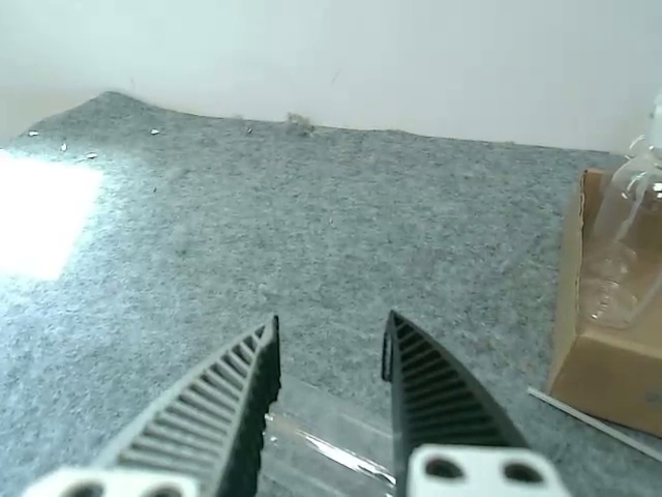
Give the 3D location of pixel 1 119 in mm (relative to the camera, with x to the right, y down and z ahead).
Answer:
(-574, -232, 812)

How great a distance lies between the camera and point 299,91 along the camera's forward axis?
0.603 m

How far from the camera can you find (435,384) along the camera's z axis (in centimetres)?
9.4

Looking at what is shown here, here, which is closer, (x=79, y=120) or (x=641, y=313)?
(x=641, y=313)

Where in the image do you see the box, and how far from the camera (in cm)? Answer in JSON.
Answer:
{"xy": [610, 352], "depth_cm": 23.3}

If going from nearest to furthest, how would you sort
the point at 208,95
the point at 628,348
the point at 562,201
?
the point at 628,348, the point at 562,201, the point at 208,95

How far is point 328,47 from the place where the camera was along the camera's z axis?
1.819ft

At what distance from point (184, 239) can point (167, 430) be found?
343 millimetres

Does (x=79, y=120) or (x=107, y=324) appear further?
(x=79, y=120)

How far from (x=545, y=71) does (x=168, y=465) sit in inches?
21.11

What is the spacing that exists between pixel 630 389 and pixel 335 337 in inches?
7.14

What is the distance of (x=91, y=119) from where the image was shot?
1.966 ft

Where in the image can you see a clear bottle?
(320, 445)

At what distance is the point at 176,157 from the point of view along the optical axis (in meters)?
0.520

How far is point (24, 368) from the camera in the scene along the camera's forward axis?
1.066 feet

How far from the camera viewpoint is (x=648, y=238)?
0.340 meters

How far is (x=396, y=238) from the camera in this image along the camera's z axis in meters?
0.406

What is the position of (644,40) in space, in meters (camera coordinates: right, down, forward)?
(0.301, -0.202, 0.442)

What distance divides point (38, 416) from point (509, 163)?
47.0cm
